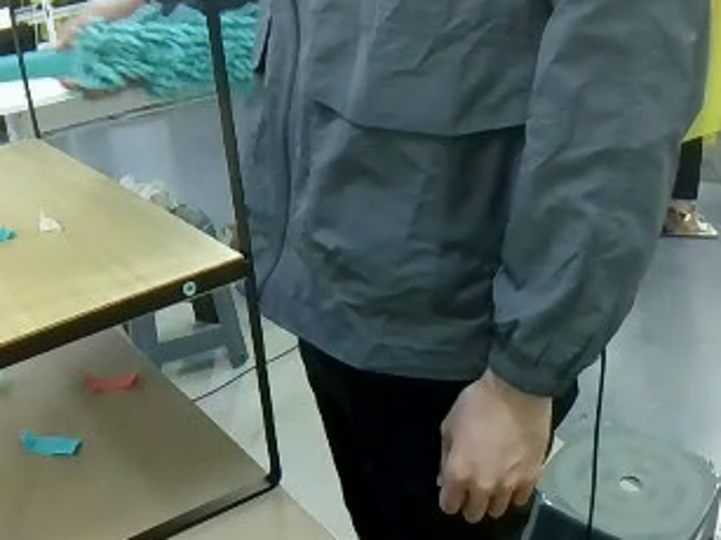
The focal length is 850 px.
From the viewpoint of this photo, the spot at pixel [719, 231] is 108.8 inches away.
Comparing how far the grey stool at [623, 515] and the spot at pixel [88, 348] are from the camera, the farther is the grey stool at [623, 515].
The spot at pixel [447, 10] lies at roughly 22.1 inches from the camera.
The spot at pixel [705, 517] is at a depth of 43.4 inches.
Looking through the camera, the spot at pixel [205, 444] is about 22.6 inches away.
